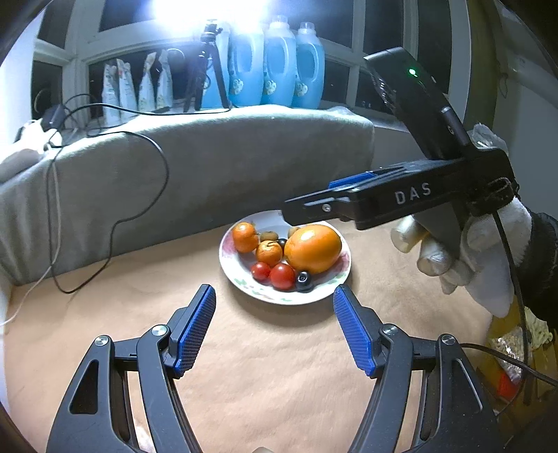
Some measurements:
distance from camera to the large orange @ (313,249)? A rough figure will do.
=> 10 inches
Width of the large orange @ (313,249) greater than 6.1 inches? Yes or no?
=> no
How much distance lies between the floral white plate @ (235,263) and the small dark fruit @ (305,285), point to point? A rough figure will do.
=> 4 inches
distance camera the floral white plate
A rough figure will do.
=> 11 inches
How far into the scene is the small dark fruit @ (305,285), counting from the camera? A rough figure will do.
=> 10 inches
